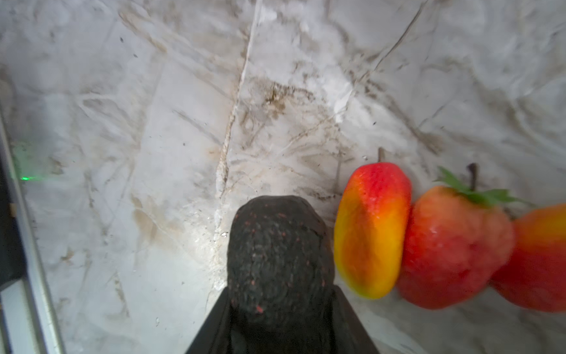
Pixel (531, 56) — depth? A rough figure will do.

17 cm

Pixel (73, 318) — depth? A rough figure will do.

18 cm

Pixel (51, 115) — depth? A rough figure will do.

22 cm

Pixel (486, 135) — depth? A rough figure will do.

16 cm

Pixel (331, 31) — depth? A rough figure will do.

19 cm

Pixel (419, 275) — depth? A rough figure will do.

13 cm

